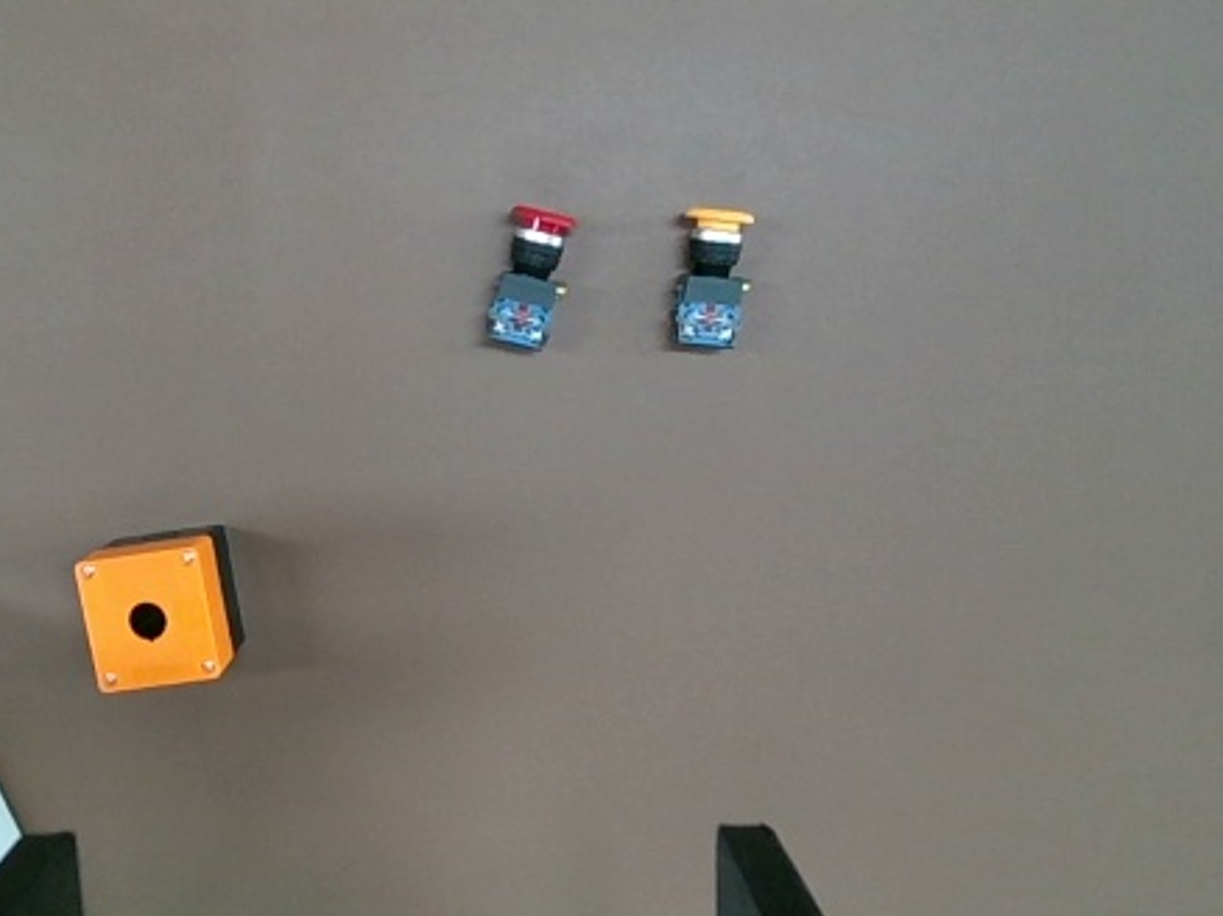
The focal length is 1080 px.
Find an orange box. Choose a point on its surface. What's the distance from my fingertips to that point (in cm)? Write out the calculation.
Where the fingertips would meet: pixel (398, 847), depth ≈ 16.4 cm
Orange box: pixel (157, 596), depth ≈ 60.6 cm
Forward = object depth − fingertip depth = 60.6 − 16.4 = 44.2 cm
Right of the fingertips ≈ -16.4 cm
Down from the fingertips ≈ 2.0 cm
Straight-line distance = √(forward² + right² + down²) = √(44.2² + (-16.4)² + 2.0²) = 47.2 cm
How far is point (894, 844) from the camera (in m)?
0.680
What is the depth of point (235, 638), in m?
0.650
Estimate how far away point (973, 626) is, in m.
0.658
